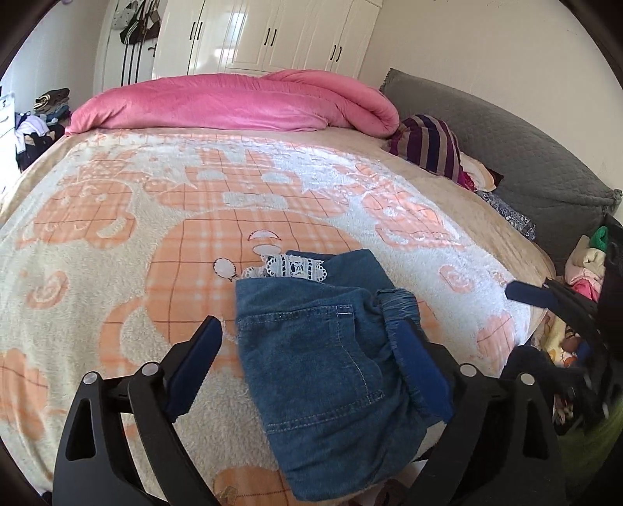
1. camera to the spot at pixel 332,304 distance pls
About 19.4 cm.
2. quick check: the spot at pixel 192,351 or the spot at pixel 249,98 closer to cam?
The spot at pixel 192,351.
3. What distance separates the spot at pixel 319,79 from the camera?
About 99.4 cm.
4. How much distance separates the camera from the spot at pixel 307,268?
About 24.4 cm.
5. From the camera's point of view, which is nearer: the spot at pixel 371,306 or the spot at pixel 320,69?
The spot at pixel 371,306.
